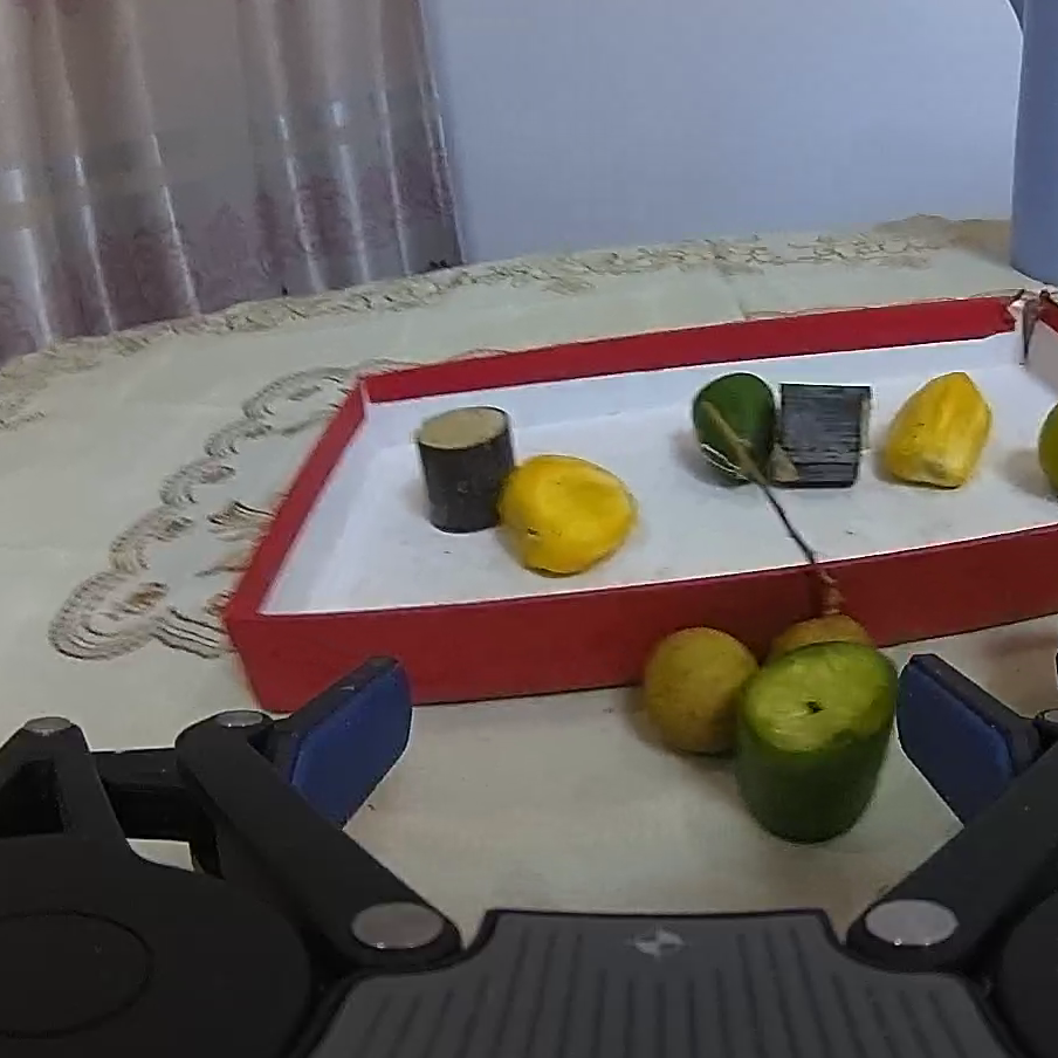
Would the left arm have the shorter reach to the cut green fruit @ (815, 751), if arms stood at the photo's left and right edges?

no

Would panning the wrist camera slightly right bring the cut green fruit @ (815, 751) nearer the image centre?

yes

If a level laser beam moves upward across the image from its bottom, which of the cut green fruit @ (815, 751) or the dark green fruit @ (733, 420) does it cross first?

the cut green fruit

